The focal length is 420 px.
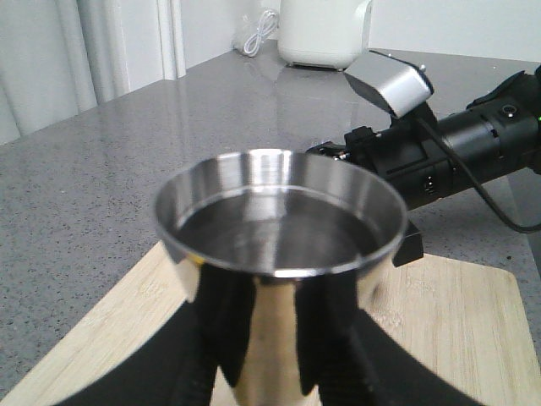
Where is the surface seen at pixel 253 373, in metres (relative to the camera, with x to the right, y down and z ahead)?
(-0.003, 0.035, 0.078)

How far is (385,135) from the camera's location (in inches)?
11.87

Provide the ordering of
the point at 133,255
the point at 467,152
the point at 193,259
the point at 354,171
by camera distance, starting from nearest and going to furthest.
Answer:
the point at 193,259 → the point at 354,171 → the point at 467,152 → the point at 133,255

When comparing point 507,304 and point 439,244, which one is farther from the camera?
point 439,244

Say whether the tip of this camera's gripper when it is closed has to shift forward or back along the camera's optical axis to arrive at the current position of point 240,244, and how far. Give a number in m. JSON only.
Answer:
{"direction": "back", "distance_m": 0.018}

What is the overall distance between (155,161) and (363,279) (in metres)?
0.493

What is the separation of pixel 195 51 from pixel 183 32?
70 mm

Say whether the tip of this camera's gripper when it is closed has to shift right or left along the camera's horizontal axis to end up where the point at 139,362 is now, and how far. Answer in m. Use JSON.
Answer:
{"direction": "left", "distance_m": 0.022}

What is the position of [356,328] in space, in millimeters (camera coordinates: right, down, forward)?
(17, 29, 85)

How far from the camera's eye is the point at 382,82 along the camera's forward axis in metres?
0.257

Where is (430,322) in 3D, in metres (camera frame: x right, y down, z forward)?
(0.106, 0.091, 0.279)

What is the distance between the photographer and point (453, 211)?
44.0 cm

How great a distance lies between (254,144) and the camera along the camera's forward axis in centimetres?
58.6

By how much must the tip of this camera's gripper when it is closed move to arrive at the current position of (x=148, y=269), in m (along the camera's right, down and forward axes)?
(-0.093, 0.030, 0.202)

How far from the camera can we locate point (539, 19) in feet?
3.602

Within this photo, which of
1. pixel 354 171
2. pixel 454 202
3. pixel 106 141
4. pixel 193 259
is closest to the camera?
pixel 193 259

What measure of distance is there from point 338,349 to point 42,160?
530 mm

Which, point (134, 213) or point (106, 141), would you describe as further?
point (106, 141)

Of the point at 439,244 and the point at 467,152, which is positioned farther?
the point at 439,244

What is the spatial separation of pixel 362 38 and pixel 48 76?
0.654m

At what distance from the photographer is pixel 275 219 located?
0.100 m

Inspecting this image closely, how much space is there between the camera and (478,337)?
268 mm

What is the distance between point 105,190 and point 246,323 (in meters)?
0.431

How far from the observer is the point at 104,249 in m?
0.365

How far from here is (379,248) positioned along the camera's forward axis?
8.3 cm

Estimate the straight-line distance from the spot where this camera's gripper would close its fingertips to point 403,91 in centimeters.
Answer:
18.6

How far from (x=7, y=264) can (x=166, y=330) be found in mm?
328
